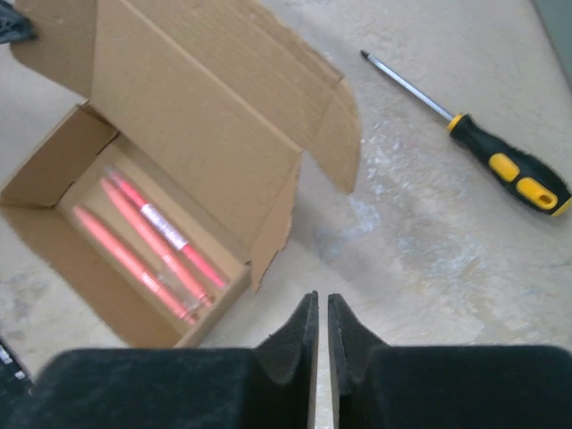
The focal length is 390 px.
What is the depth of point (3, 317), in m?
0.331
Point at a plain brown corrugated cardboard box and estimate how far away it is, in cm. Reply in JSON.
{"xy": [214, 94], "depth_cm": 22.8}
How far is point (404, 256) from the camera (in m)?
0.300
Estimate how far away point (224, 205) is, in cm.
26.7
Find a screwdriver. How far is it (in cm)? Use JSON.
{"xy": [528, 179], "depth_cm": 27.1}
